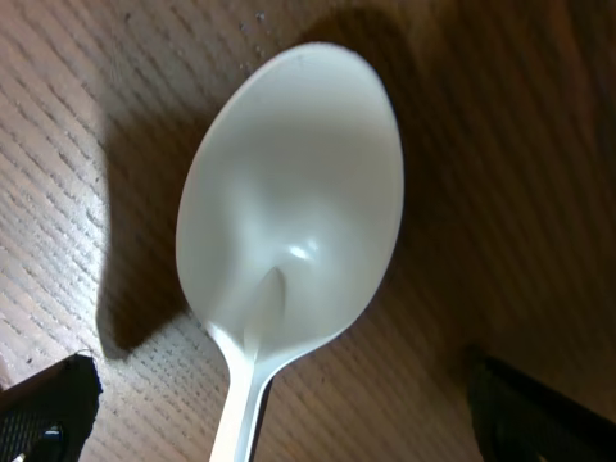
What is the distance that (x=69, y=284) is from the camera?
90 millimetres

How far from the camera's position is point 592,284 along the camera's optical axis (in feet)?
0.294

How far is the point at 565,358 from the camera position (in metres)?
0.098

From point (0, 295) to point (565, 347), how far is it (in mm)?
129

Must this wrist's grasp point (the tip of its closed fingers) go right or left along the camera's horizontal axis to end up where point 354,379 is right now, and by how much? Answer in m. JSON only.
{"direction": "right", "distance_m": 0.019}

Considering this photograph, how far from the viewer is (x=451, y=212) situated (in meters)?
0.082

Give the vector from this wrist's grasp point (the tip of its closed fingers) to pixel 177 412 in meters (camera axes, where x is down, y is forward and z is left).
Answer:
(0.014, 0.012, 0.026)

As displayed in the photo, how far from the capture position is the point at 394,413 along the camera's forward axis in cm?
10.6

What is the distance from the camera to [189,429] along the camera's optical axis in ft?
0.360

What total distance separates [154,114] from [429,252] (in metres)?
0.060

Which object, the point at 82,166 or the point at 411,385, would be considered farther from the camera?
the point at 411,385

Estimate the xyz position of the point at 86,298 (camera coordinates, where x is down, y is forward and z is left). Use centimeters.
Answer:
(1.5, 9.1, 5.1)

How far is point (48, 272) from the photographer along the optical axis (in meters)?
0.088

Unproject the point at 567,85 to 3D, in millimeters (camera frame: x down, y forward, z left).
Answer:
(-24, 73, -43)

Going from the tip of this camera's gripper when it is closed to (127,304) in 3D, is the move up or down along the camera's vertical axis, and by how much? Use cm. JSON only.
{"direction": "up", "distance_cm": 1.7}

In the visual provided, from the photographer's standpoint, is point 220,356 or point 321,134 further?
point 220,356

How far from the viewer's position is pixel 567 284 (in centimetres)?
9.0

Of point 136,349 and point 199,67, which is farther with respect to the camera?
point 136,349

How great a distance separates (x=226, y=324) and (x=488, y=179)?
5.8cm

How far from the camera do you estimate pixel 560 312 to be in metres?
0.093

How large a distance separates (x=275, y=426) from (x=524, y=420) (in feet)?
0.197

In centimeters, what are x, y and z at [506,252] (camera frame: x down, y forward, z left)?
(0.4, 8.6, -3.9)

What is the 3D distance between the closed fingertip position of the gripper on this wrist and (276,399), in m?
0.013

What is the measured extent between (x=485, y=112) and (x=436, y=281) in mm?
35

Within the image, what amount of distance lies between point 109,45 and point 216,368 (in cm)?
7.4
